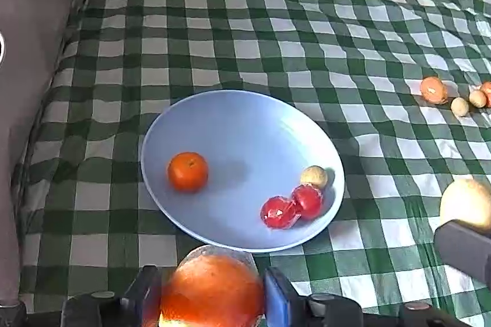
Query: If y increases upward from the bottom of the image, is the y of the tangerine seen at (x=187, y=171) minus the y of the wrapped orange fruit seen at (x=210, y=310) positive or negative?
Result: Positive.
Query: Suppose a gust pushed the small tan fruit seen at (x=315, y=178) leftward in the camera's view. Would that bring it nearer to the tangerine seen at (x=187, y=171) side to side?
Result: Yes.
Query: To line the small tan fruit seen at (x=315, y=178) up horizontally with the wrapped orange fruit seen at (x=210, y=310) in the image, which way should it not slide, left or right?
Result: Right.
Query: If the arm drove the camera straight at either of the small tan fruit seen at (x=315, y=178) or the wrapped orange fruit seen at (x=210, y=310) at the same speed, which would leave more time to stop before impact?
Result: The small tan fruit.
